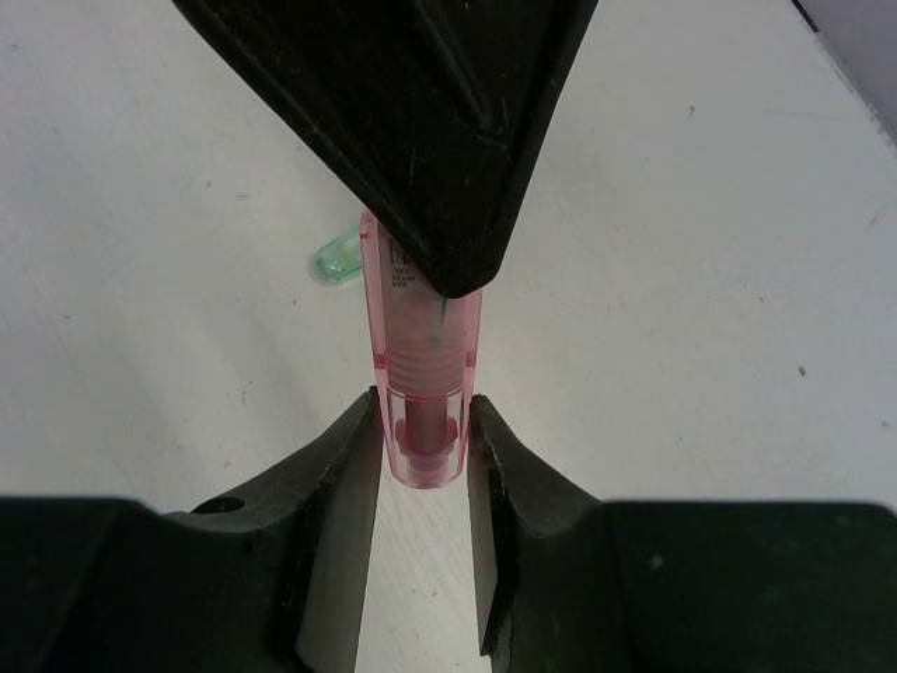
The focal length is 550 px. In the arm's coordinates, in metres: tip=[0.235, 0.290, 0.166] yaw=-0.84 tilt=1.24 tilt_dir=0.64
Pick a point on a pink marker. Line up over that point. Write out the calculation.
Pink marker: pixel (425, 335)
Spot straight below the gripper: (425, 406)
Error right in the image ≈ -0.006 m
Error up in the image ≈ 0.010 m
Image right, in the arm's axes = (cos(yaw), sin(yaw)) = (cos(-0.84), sin(-0.84)) = (0.667, -0.745)
Image up, in the arm's axes = (-sin(yaw), cos(yaw)) = (0.745, 0.667)
Move = error right · image right + error up · image up = -0.006 · (0.667, -0.745) + 0.010 · (0.745, 0.667) = (0.003, 0.011) m
New position = tip + move = (0.235, 0.290) + (0.003, 0.011) = (0.238, 0.301) m
Distance to move = √(0.003² + 0.011²) = 0.011 m
Lined up before moving (within 0.02 m)? 0.011 < 0.02, so yes
